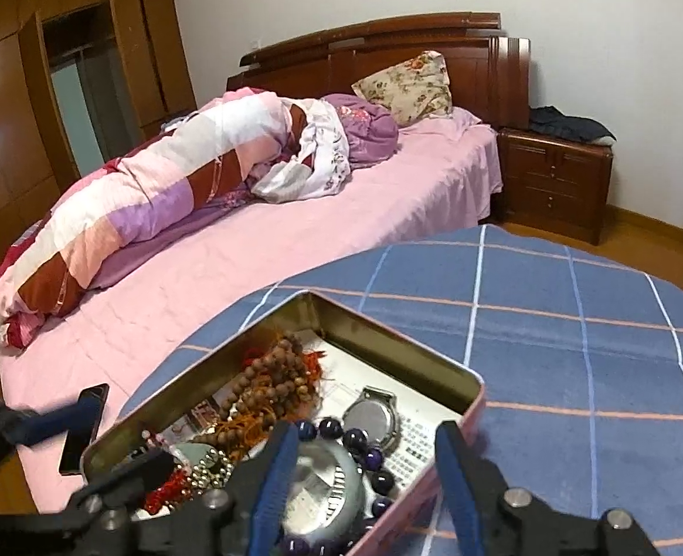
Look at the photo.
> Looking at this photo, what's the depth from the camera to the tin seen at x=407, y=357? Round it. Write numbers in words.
twenty-one centimetres
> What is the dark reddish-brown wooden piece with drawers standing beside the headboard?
A nightstand
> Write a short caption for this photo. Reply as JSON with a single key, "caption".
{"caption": "An open tin of beads and jewellery in a bedroom, seen past a gripper's dark jaws"}
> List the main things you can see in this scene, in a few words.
Bed, quilt, pillow, nightstand, wardrobe, checked cloth, phone, tin of beads
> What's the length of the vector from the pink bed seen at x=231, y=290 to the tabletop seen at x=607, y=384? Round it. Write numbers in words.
sixty centimetres
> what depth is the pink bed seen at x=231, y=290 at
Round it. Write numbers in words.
sixty-five centimetres
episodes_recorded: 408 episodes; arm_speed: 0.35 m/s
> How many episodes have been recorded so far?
So far, 408 episodes have been recorded.
